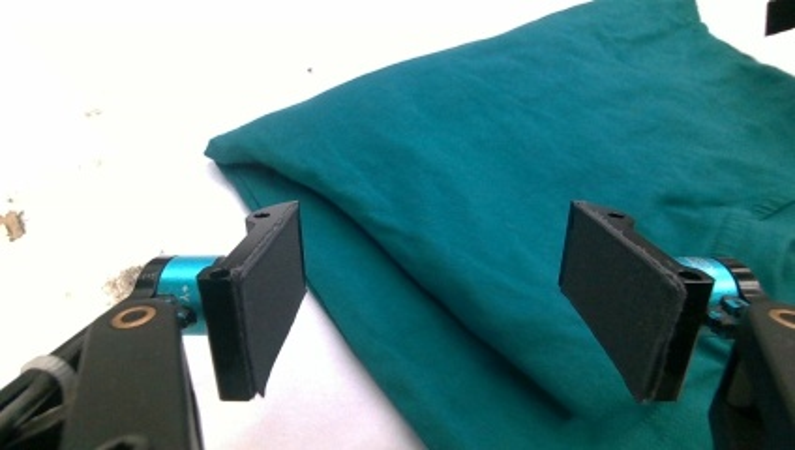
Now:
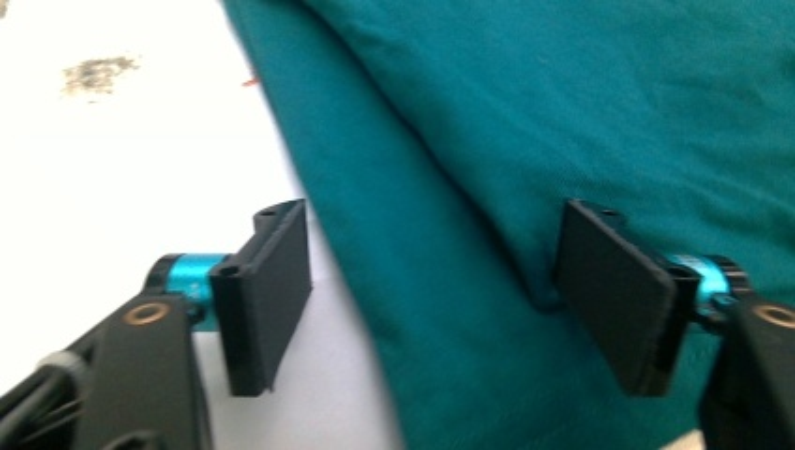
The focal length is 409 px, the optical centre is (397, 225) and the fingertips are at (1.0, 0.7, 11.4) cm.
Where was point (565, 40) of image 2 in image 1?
[519, 201]
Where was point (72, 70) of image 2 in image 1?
[116, 281]
